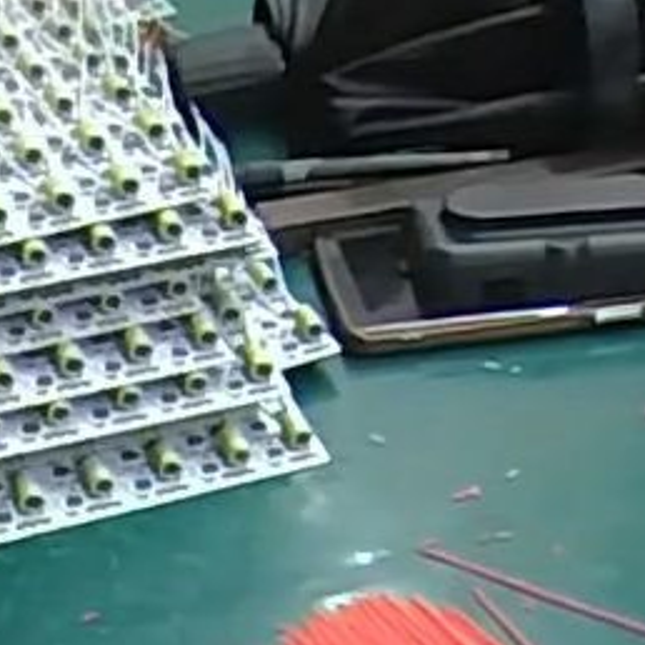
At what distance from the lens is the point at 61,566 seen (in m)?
0.420

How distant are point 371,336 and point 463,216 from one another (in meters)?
0.056

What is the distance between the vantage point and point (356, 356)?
0.502m

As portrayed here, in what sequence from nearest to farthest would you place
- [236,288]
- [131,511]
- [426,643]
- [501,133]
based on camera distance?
[426,643], [131,511], [236,288], [501,133]

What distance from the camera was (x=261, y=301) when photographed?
51.0 cm

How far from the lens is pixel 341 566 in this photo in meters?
0.420

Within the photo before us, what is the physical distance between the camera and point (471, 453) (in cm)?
46.0

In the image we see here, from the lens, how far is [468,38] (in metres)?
0.599

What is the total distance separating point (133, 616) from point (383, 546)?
7.9 cm

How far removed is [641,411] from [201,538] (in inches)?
6.10

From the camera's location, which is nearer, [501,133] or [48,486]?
[48,486]

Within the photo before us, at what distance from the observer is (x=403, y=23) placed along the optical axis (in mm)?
601

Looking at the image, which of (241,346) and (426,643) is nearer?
(426,643)

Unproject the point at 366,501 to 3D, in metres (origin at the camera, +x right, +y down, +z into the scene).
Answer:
(0.014, 0.056, 0.444)

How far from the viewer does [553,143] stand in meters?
0.594

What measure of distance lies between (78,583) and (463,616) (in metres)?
0.113

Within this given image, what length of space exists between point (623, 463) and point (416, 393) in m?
0.079

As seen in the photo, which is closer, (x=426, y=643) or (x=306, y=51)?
(x=426, y=643)

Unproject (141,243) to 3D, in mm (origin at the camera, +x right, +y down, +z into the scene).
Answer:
(-59, -25, 463)

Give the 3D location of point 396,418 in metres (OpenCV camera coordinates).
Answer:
(0.025, 0.033, 0.480)

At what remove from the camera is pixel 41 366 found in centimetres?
45.0

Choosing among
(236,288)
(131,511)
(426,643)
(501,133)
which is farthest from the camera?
(501,133)
